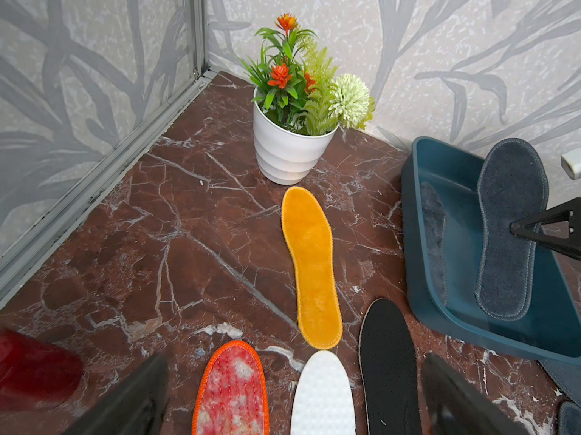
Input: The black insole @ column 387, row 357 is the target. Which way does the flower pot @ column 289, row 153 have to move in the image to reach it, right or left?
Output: Right
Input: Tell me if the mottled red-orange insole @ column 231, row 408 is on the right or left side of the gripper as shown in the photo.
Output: Left
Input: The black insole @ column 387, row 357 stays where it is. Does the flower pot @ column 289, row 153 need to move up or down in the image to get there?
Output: Down
